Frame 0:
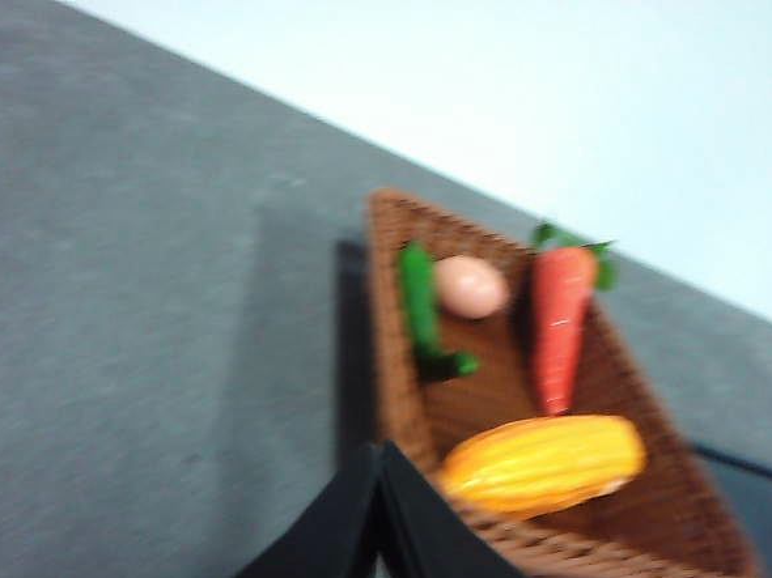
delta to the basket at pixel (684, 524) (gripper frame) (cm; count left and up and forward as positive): [-15.8, -14.0, +14.7]
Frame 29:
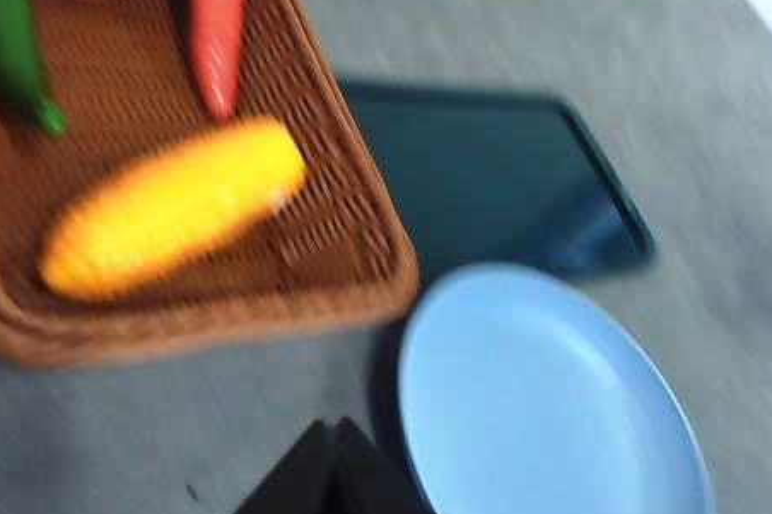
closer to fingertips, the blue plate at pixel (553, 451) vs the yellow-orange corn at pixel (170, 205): yellow-orange corn
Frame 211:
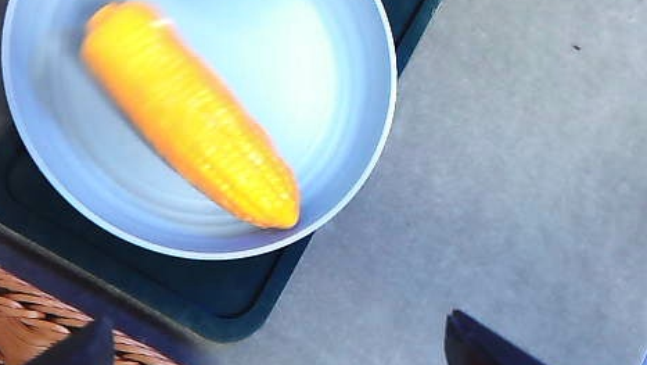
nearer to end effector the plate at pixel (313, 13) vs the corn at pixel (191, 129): corn
